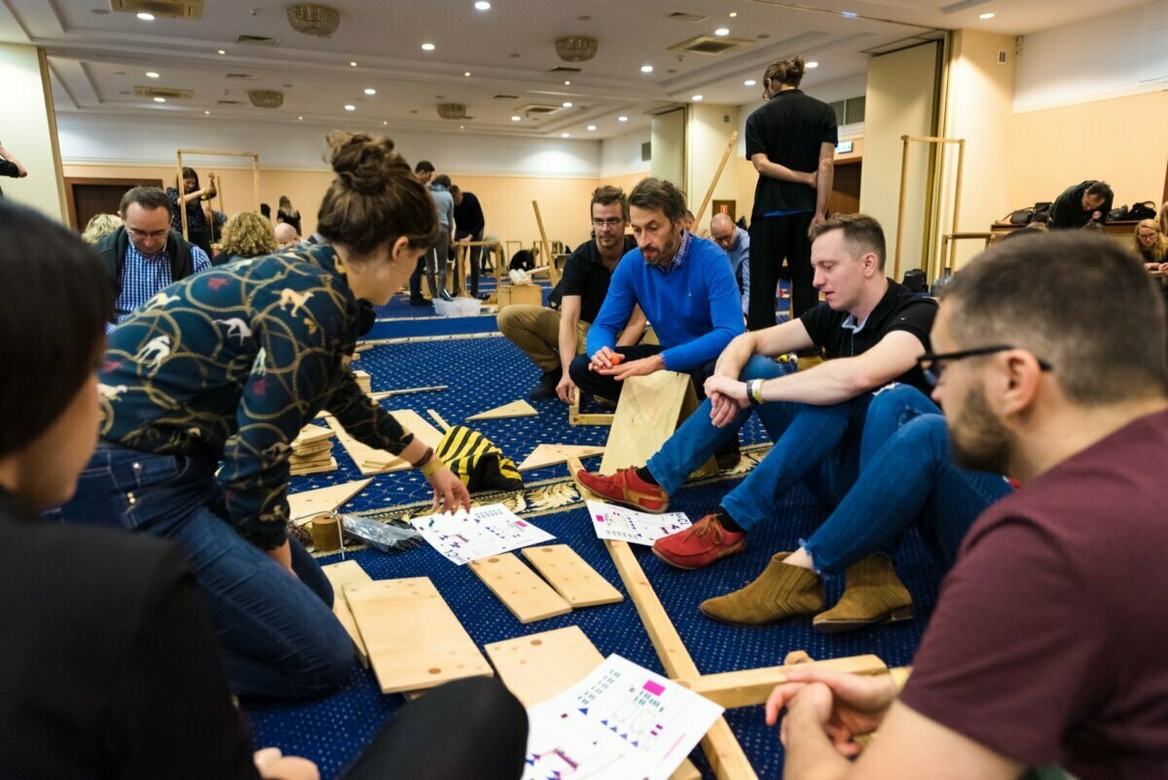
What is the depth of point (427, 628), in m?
1.78
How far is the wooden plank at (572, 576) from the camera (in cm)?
212.7
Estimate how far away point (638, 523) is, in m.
2.44
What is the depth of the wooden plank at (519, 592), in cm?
206.6
